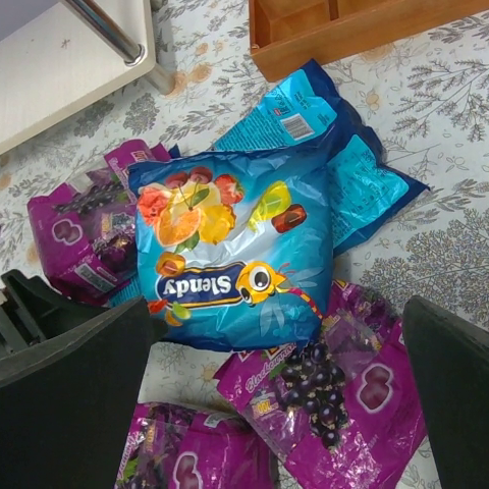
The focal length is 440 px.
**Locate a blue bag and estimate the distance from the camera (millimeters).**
<234, 250>, 354 millimetres

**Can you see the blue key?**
No.

